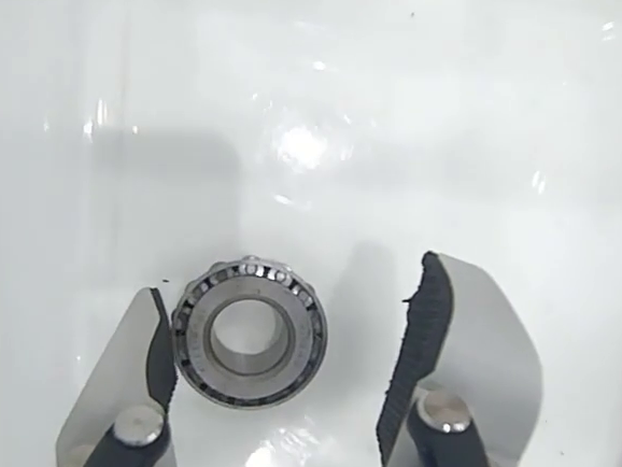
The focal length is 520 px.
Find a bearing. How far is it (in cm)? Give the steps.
Position in the image: (250, 344)
Opposite edges: (233, 260), (266, 406)
Size in the image = sqrt((266 - 233)^2 + (406 - 260)^2) = 150 px
Physical size ≈ 4.0 cm
Depth = focal length * physical size / size in the image = 520 * 4.0 / 150 = 13.9 cm
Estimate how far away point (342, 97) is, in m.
0.129
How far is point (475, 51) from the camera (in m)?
0.129
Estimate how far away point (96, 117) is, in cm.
12.7
